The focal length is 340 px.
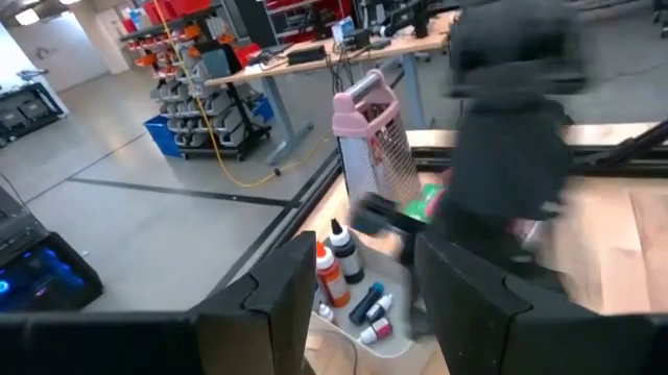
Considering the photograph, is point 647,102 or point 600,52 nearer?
point 647,102

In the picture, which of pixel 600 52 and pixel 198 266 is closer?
pixel 198 266

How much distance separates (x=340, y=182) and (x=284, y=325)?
0.707m

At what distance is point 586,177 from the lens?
57.6 cm

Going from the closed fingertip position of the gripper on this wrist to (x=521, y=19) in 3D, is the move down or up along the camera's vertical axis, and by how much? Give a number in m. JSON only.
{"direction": "up", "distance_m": 0.131}

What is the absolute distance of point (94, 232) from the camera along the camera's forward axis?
278.4 cm

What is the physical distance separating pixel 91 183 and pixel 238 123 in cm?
197.6

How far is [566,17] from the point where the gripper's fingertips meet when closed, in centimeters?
21.2

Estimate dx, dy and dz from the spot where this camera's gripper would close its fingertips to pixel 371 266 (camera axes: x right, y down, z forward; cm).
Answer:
(4.3, 9.8, 41.2)

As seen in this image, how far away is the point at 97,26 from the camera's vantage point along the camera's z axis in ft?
16.762

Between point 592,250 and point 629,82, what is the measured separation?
292.3 cm

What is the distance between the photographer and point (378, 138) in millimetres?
549

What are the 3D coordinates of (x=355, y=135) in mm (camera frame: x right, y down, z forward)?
(29, -87, 536)

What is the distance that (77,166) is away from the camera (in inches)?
165.54

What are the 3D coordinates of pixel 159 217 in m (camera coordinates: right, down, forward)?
(-1.443, 0.217, 2.729)

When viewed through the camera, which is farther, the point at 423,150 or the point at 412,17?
the point at 412,17

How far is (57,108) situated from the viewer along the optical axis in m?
5.301

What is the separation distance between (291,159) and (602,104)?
2.397m

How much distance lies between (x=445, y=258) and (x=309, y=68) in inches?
89.62

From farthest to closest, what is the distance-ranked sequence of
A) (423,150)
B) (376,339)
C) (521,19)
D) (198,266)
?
(198,266) > (423,150) > (376,339) > (521,19)

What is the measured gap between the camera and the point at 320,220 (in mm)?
680

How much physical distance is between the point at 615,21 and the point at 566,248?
4.568 metres

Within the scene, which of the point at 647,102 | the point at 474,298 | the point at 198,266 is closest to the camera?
the point at 474,298

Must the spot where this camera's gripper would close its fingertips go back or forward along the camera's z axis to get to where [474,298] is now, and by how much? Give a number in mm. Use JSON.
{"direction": "back", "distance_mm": 40}

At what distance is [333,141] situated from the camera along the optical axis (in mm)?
3060

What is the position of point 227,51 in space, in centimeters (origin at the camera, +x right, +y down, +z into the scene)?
(-82.5, -104.6, 252.5)

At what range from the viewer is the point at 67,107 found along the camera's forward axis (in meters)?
5.663
